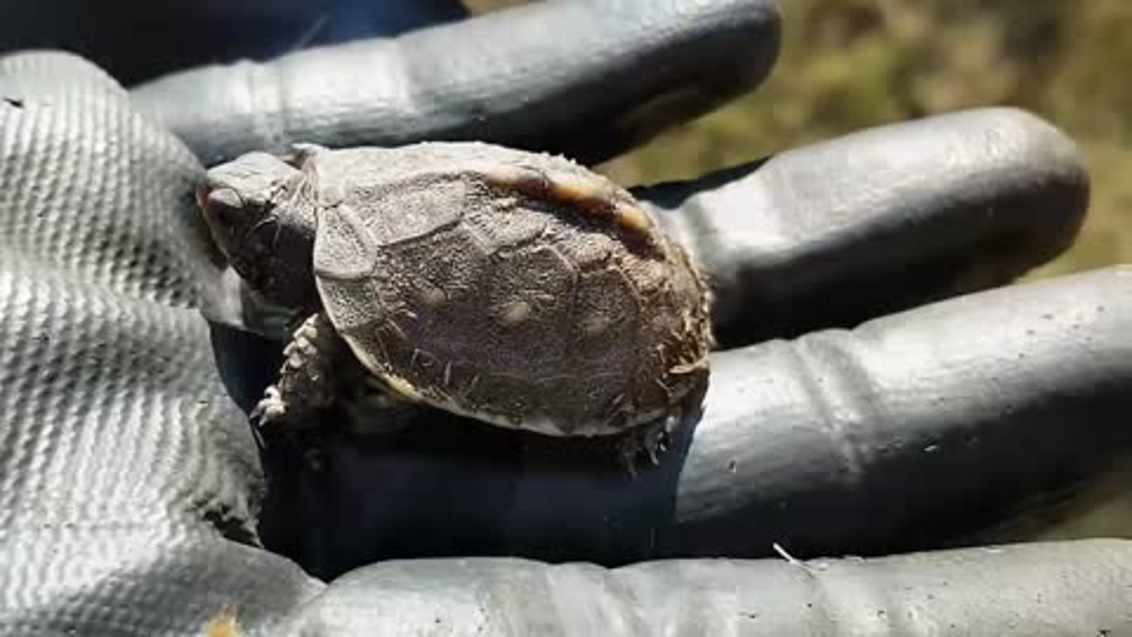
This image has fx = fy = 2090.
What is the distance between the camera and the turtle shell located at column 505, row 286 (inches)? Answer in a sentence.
Looking through the camera, the turtle shell located at column 505, row 286 is about 7.6 inches away.
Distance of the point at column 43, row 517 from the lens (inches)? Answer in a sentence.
The depth at the point at column 43, row 517 is 6.8 inches.
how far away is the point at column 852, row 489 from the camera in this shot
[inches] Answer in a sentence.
In this image, the depth of the point at column 852, row 489 is roughly 7.6 inches.
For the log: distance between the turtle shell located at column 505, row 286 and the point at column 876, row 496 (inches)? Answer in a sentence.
The distance separating the turtle shell located at column 505, row 286 and the point at column 876, row 496 is roughly 1.6 inches.
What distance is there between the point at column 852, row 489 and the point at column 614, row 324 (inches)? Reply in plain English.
Straight-line distance, the point at column 852, row 489 to the point at column 614, row 324: 1.1 inches.
